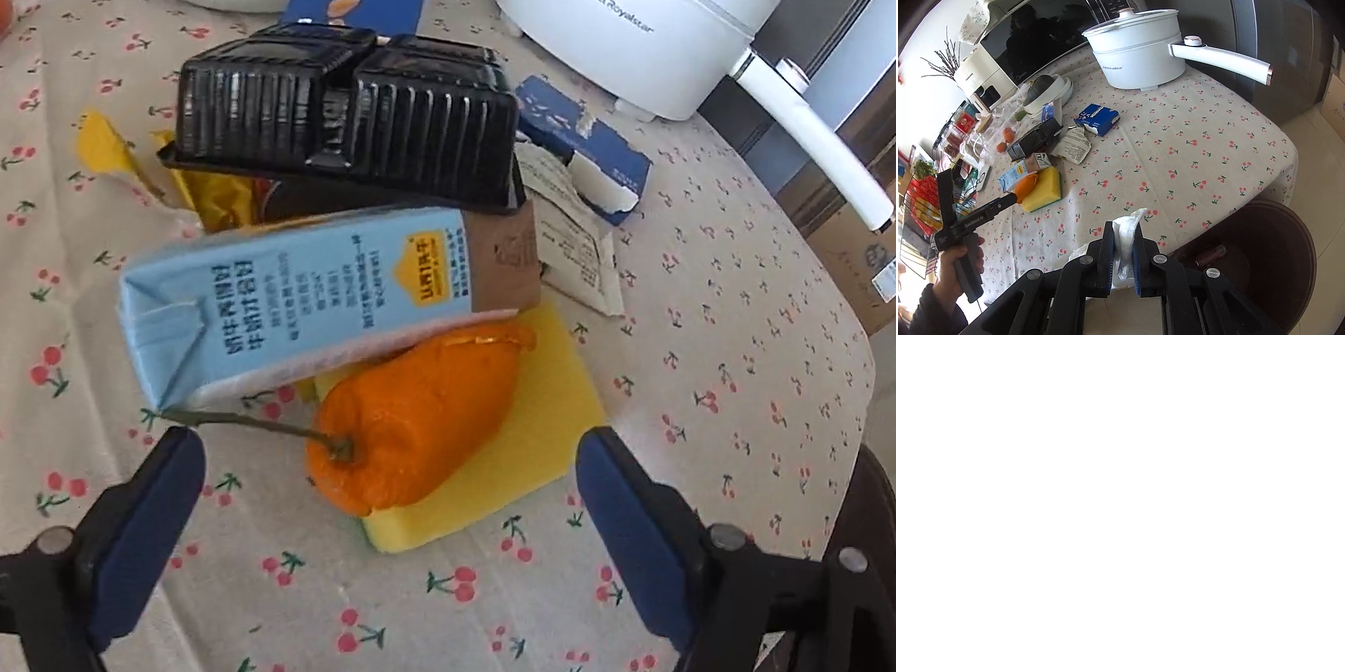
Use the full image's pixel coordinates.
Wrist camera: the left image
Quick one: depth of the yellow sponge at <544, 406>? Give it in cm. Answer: Around 15.5 centimeters.
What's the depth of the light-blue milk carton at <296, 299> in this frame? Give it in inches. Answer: Around 4.6 inches.
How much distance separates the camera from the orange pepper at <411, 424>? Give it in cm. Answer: Around 11.8 centimeters.
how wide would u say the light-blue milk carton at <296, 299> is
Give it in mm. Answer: Around 35 millimeters.
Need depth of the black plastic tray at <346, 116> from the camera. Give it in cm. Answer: Around 12.8 centimeters.
